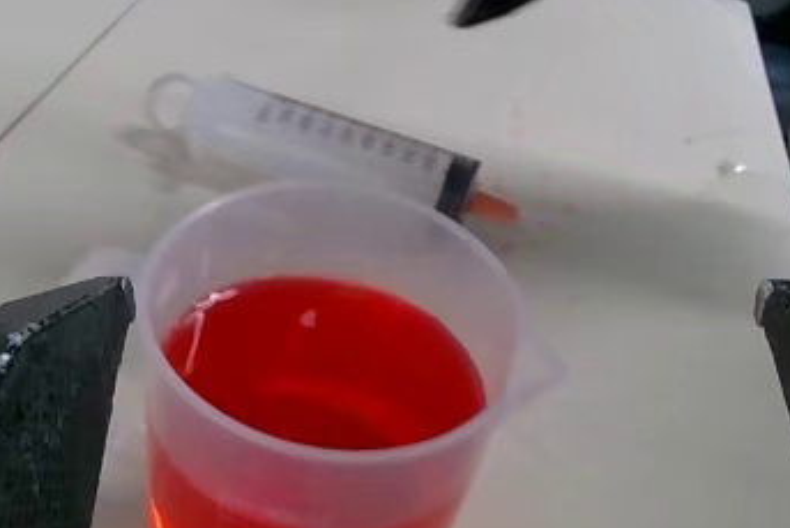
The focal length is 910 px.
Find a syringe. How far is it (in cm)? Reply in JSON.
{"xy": [270, 134], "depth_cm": 40.7}
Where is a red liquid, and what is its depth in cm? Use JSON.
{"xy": [316, 360], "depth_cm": 25.0}
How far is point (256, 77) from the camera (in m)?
0.452
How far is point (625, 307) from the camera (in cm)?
37.1
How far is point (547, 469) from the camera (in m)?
0.296
